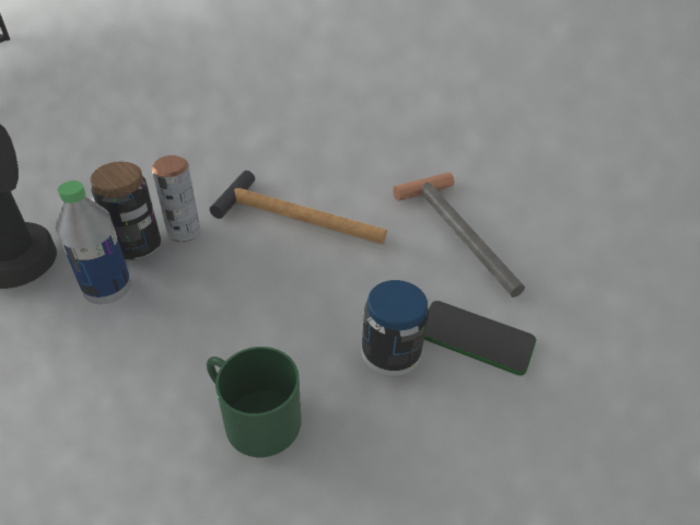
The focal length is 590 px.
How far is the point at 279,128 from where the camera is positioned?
1190mm

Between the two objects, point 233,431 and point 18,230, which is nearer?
point 233,431

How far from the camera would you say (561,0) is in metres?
1.753

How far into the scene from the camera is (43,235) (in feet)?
2.907

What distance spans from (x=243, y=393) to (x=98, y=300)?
0.271 meters

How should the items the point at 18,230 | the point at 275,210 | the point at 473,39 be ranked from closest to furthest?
the point at 18,230
the point at 275,210
the point at 473,39

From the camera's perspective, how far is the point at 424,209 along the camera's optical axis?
40.01 inches

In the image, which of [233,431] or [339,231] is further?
[339,231]

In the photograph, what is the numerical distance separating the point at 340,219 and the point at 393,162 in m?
0.227

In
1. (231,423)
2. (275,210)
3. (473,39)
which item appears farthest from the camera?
(473,39)

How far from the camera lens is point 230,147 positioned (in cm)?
113.6

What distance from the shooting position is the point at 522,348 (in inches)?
31.26

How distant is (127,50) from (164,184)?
744mm

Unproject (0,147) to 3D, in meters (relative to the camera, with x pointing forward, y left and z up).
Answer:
(0.762, 0.455, 0.150)

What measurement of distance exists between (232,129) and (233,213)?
0.268 metres

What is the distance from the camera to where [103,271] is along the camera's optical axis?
79.9 centimetres

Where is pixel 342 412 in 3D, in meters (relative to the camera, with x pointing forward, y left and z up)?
(0.723, 0.009, -0.186)

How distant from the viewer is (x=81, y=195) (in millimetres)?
737

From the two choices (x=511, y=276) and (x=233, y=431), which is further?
(x=511, y=276)

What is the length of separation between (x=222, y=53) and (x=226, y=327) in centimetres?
87.1

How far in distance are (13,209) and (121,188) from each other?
0.157m

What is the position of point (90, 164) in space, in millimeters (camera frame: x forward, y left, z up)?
(1080, 479, 181)

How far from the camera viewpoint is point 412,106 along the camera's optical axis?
1271 mm
